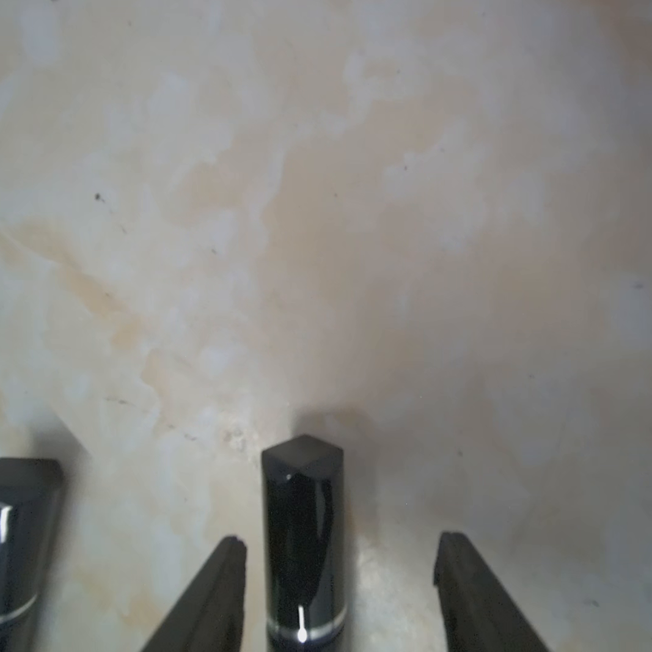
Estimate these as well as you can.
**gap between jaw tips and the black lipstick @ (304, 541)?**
0.9 centimeters

